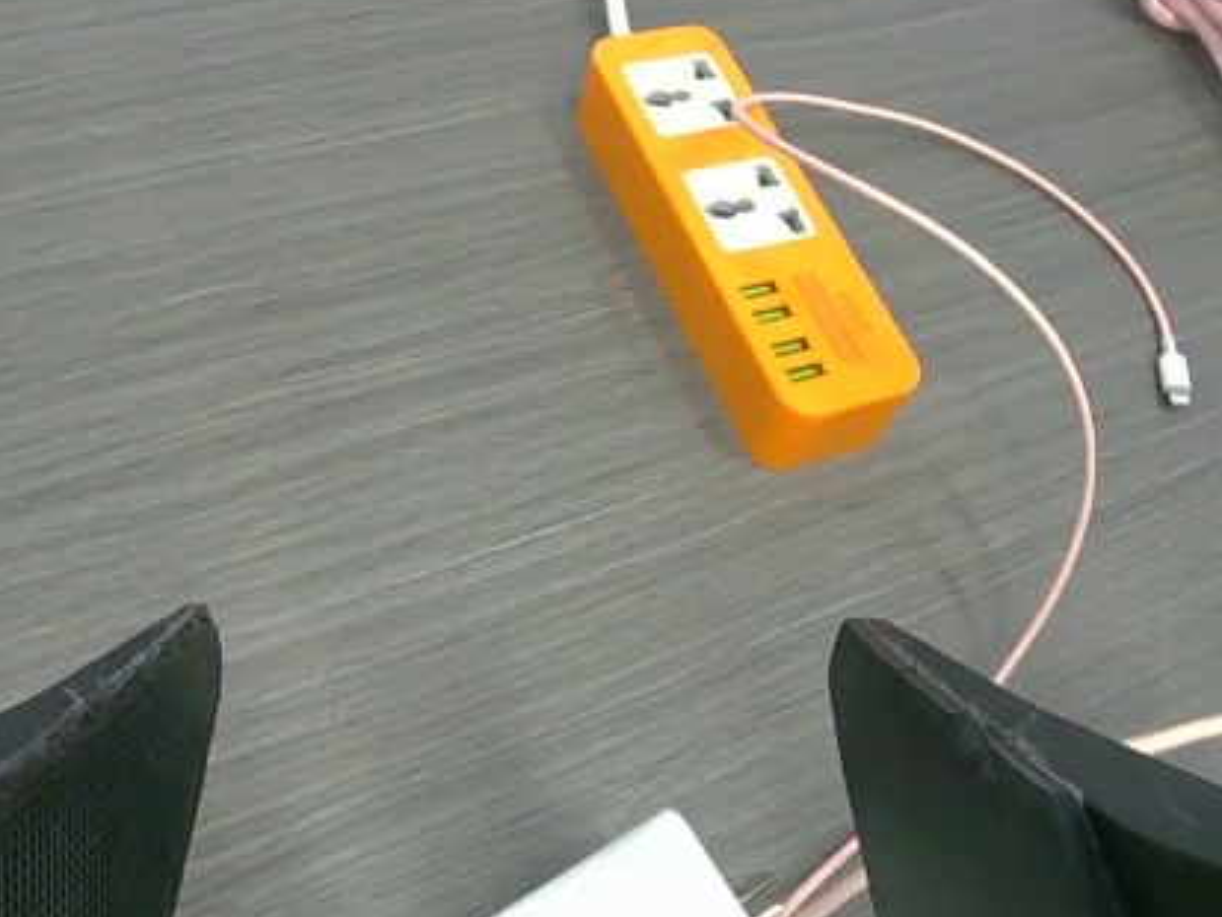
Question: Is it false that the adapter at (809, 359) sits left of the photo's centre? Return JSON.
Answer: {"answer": "yes"}

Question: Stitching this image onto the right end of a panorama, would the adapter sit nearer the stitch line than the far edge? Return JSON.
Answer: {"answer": "no"}

